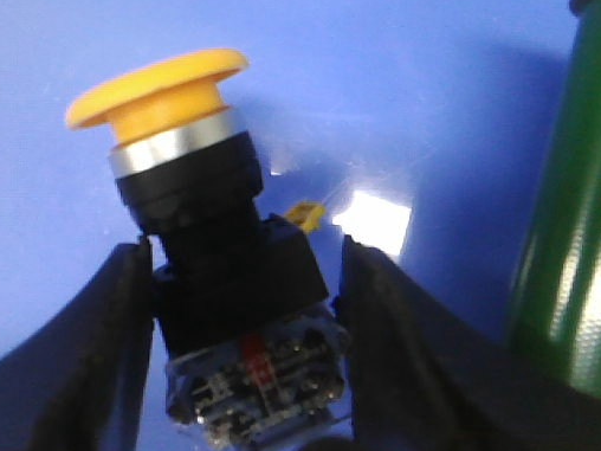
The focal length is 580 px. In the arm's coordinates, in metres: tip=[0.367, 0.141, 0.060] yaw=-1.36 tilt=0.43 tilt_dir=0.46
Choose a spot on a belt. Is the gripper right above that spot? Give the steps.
Belt: at (572, 201)
Spot straight below the gripper: (244, 320)
Error right in the picture ≈ 0.059 m
Error up in the picture ≈ 0.025 m
Picture right, in the arm's axes = (cos(yaw), sin(yaw)) = (cos(-1.36), sin(-1.36)) = (0.209, -0.978)
Picture up, in the arm's axes = (-sin(yaw), cos(yaw)) = (0.978, 0.209)
Move = error right · picture right + error up · picture up = 0.059 · (0.209, -0.978) + 0.025 · (0.978, 0.209) = (0.037, -0.052) m
New position = tip + move = (0.367, 0.141) + (0.037, -0.052) = (0.404, 0.089) m
Length of the move = √(0.037² + (-0.052)²) = 0.064 m
Lined up (within 0.02 m)? 0.064 ≥ 0.02, so no
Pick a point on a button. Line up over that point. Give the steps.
Button: at (212, 272)
Spot straight below the gripper: (244, 320)
Error right in the picture ≈ -0.005 m
Error up in the picture ≈ 0.010 m
Picture right, in the arm's axes = (cos(yaw), sin(yaw)) = (cos(-1.36), sin(-1.36)) = (0.209, -0.978)
Picture up, in the arm's axes = (-sin(yaw), cos(yaw)) = (0.978, 0.209)
Move = error right · picture right + error up · picture up = -0.005 · (0.209, -0.978) + 0.010 · (0.978, 0.209) = (0.009, 0.007) m
New position = tip + move = (0.367, 0.141) + (0.009, 0.007) = (0.376, 0.148) m
Length of the move = √(0.009² + 0.007²) = 0.011 m
Lined up before moving (within 0.02 m)? 0.011 < 0.02, so yes
